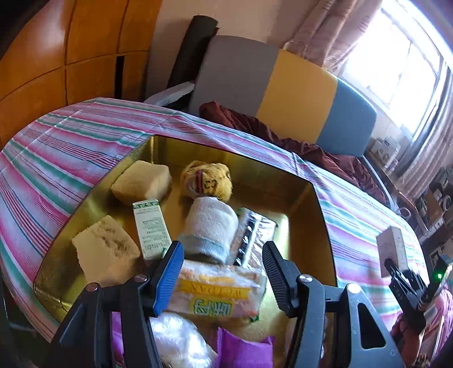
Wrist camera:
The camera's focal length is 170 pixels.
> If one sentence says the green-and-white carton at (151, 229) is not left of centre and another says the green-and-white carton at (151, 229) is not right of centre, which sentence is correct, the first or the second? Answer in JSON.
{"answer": "the second"}
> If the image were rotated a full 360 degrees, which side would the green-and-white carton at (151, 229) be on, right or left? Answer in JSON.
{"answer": "left"}
